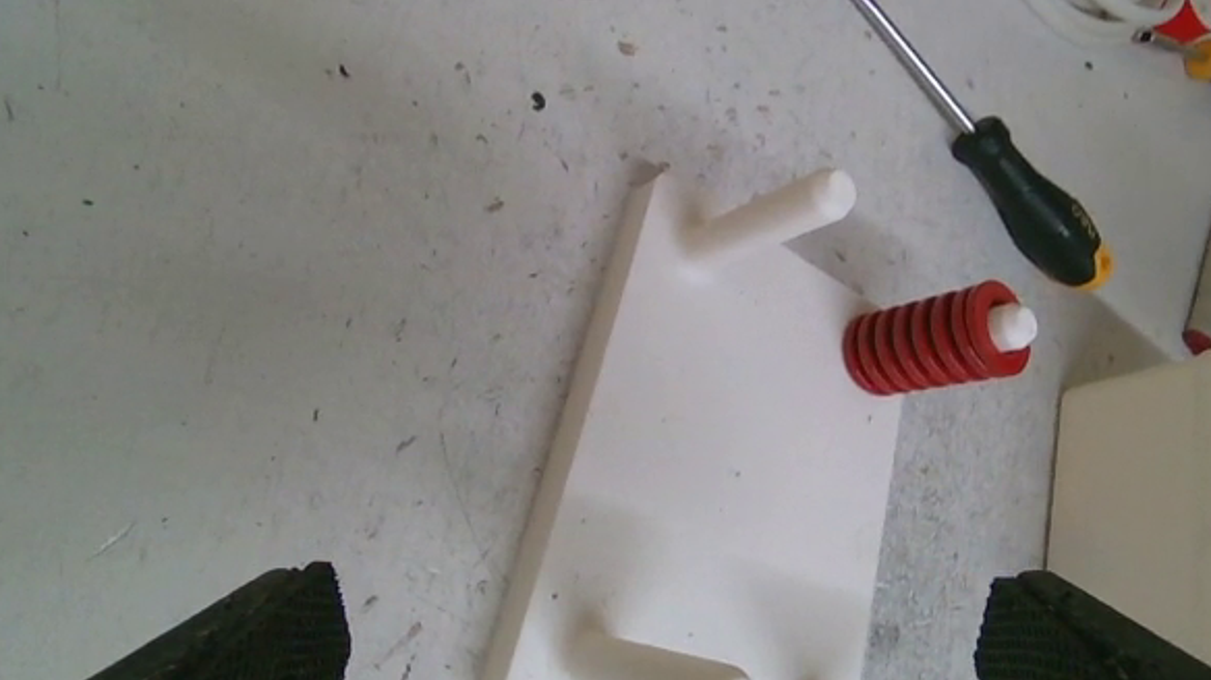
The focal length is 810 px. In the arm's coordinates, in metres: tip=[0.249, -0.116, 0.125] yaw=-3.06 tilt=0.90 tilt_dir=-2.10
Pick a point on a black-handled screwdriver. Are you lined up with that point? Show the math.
Black-handled screwdriver: pixel (1048, 220)
Spot straight below the gripper: (379, 582)
Error right in the image ~ 0.273 m
Error up in the image ~ 0.145 m
Image right, in the arm's axes = (cos(yaw), sin(yaw)) = (cos(-3.06), sin(-3.06)) = (-0.997, -0.082)
Image up, in the arm's axes = (-sin(yaw), cos(yaw)) = (0.082, -0.997)
Move = error right * image right + error up * image up = 0.273 * (-0.997, -0.082) + 0.145 * (0.082, -0.997) = (-0.260, -0.167) m
Target = tip + move = (0.249, -0.116) + (-0.260, -0.167) = (-0.011, -0.283) m
Length of the move = sqrt((-0.260)**2 + (-0.167)**2) = 0.309 m
Lined up (within 0.02 m)? 0.309 >= 0.02, so no
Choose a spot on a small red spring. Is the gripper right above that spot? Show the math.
Small red spring: pixel (932, 343)
Spot straight below the gripper: (379, 582)
Error right in the image ~ 0.147 m
Error up in the image ~ 0.067 m
Image right, in the arm's axes = (cos(yaw), sin(yaw)) = (cos(-3.06), sin(-3.06)) = (-0.997, -0.082)
Image up, in the arm's axes = (-sin(yaw), cos(yaw)) = (0.082, -0.997)
Move = error right * image right + error up * image up = 0.147 * (-0.997, -0.082) + 0.067 * (0.082, -0.997) = (-0.141, -0.079) m
Target = tip + move = (0.249, -0.116) + (-0.141, -0.079) = (0.108, -0.195) m
Length of the move = sqrt((-0.141)**2 + (-0.079)**2) = 0.162 m
Lined up (within 0.02 m)? 0.162 >= 0.02, so no
